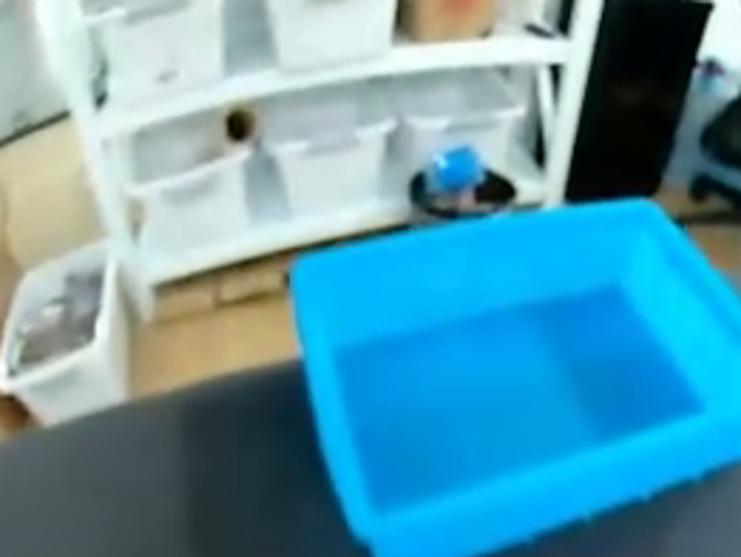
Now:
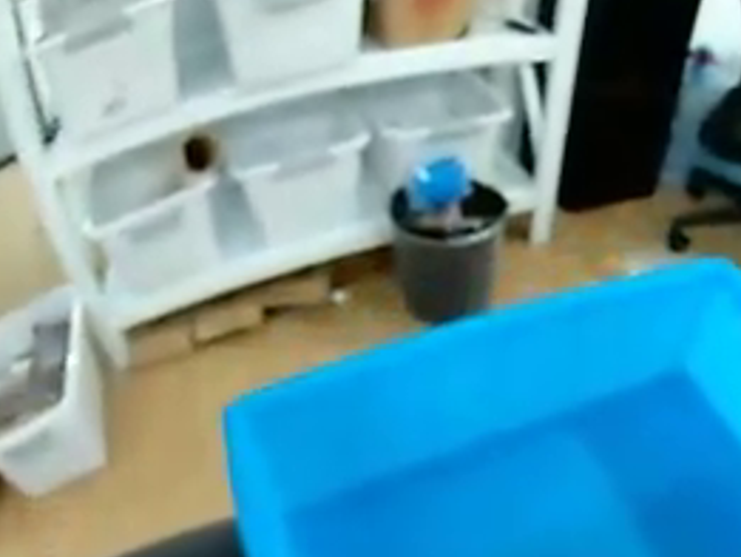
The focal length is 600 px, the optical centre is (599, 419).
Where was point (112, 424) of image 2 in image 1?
[134, 370]
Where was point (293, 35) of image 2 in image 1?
[332, 26]
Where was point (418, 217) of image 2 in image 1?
[434, 199]
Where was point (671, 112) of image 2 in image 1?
[677, 118]
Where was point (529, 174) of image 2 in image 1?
[539, 167]
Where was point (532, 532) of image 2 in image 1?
[497, 381]
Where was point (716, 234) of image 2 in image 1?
[713, 234]
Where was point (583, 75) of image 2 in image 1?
[595, 78]
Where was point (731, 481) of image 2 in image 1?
[649, 366]
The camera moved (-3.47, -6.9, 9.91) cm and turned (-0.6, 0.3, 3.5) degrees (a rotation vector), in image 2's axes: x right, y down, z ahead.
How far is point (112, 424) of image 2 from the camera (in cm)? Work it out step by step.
Match in image 1: (134, 370)
Lens distortion: too large to triangulate
Depth ≈ 99.1 cm
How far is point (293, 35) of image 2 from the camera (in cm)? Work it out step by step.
Match in image 1: (332, 26)
Lens distortion: too large to triangulate
Depth ≈ 76.7 cm
